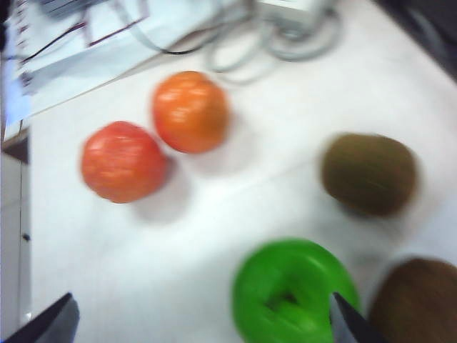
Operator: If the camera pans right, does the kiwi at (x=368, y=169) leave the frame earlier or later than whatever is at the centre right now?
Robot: Later.
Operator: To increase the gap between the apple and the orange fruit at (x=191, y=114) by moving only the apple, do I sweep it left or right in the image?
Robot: Right.
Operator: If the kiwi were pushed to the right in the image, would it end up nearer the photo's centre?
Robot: No.
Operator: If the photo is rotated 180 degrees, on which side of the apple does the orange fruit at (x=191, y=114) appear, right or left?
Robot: Right.
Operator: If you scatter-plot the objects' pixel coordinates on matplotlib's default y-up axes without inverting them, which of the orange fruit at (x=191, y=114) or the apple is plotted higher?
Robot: The apple.
